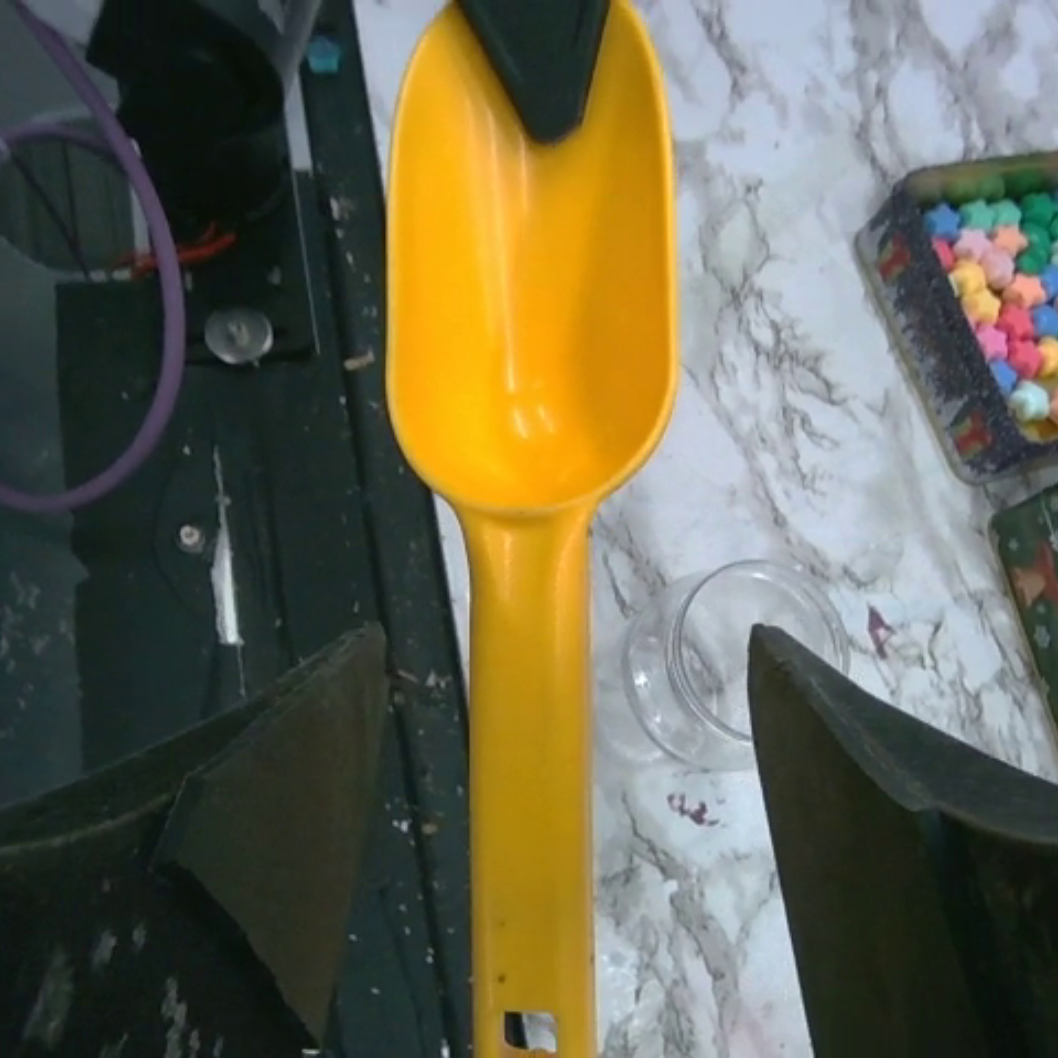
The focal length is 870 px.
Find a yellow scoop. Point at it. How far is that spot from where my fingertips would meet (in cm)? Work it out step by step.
Where the fingertips would meet: at (565, 649), depth ≈ 14.9 cm
Yellow scoop: at (532, 254), depth ≈ 19.0 cm
Forward = object depth - fingertip depth = 19.0 - 14.9 = 4.1 cm
Right of the fingertips ≈ -0.9 cm
Down from the fingertips ≈ -8.1 cm
Straight-line distance = √(forward² + right² + down²) = √(4.1² + (-0.9)² + (-8.1)²) = 9.1 cm
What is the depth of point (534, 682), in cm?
16.5
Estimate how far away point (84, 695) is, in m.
0.35
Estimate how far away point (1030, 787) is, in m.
0.08
